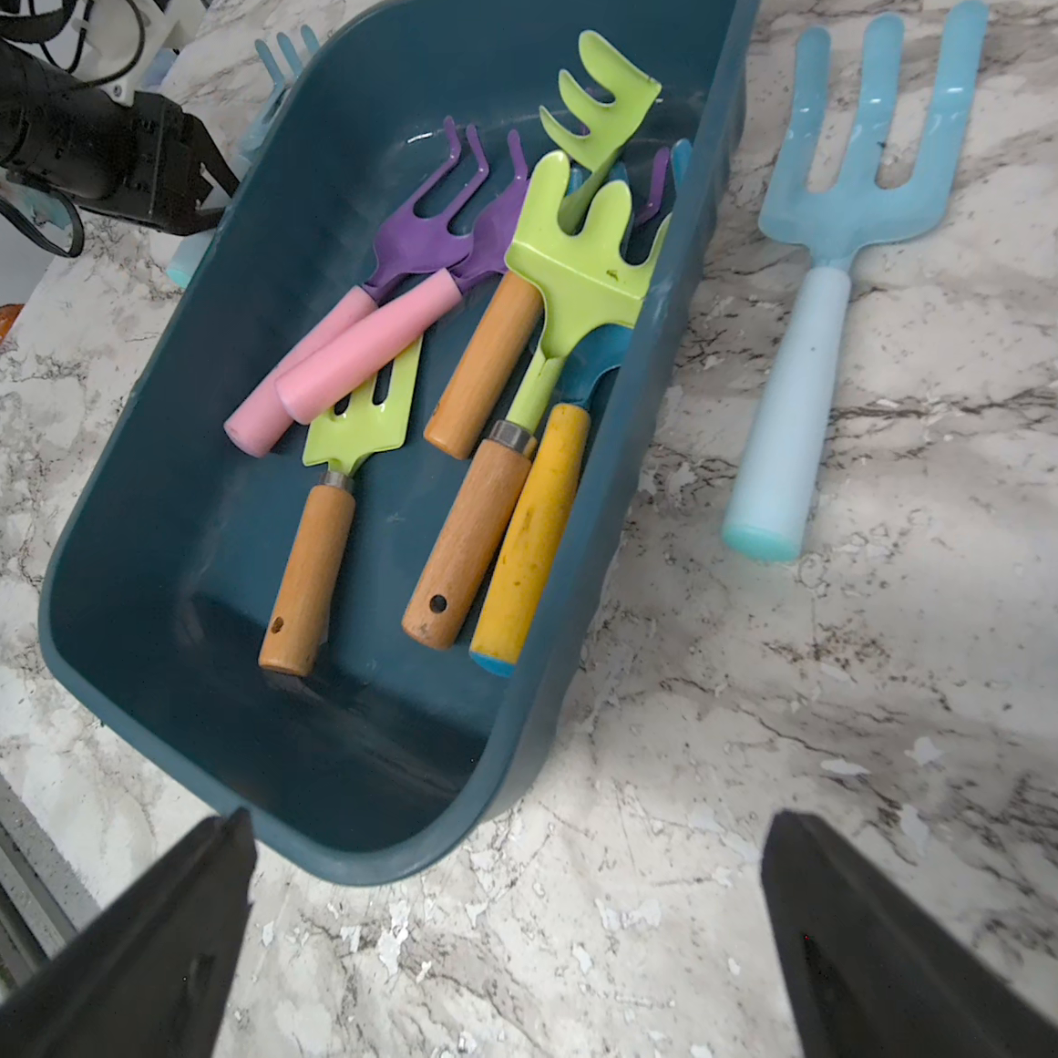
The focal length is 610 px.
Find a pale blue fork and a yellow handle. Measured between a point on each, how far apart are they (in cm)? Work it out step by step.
Pale blue fork: at (854, 217), depth ≈ 23.4 cm
Yellow handle: at (544, 505), depth ≈ 22.5 cm
Gap across the image ≈ 15.7 cm
Depth gap = 23.4 - 22.5 = 0.9 cm
Total distance = √(gap across the image² + depth gap²) = √(15.7² + 0.9²) = 15.7 cm
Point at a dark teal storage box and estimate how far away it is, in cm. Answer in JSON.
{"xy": [368, 759], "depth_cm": 23.7}
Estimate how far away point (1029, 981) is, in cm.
15.2
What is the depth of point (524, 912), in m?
0.208
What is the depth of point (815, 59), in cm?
25.1
